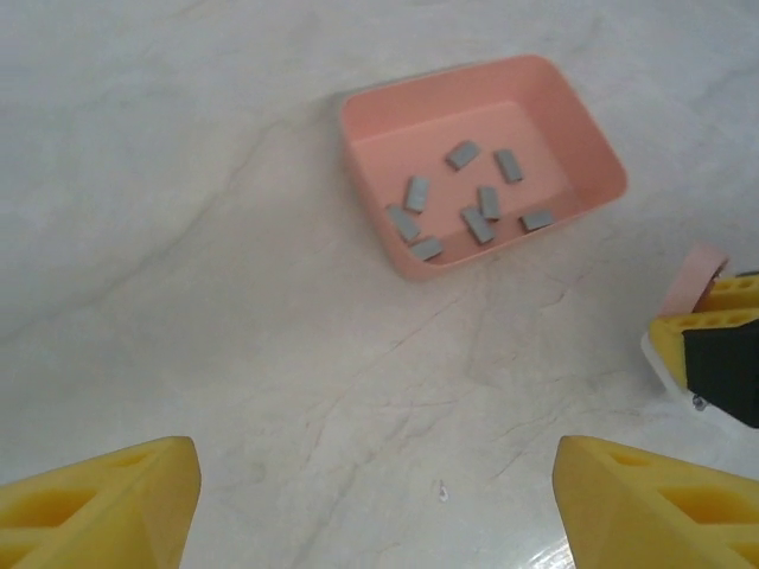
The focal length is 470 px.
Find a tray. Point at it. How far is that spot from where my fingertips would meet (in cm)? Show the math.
Where the fingertips would meet: pixel (376, 462), depth ≈ 9.3 cm
Tray: pixel (603, 162), depth ≈ 33.9 cm
Forward = object depth - fingertip depth = 33.9 - 9.3 = 24.6 cm
Right of the fingertips ≈ 16.8 cm
Down from the fingertips ≈ -12.5 cm
Total distance = √(forward² + right² + down²) = √(24.6² + 16.8² + (-12.5)²) = 32.3 cm
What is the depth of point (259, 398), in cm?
27.0
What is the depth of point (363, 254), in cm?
31.4
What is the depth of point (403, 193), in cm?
33.3
